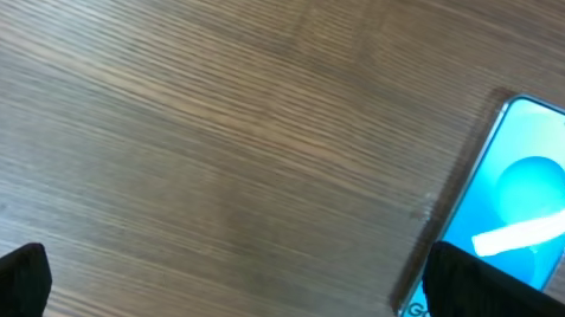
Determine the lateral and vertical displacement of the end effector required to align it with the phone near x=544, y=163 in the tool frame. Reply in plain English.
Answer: It's 17.0 cm to the right and 3.7 cm down in the gripper's frame.
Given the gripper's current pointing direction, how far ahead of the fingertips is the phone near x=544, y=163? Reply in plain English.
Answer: It's 11.0 cm.
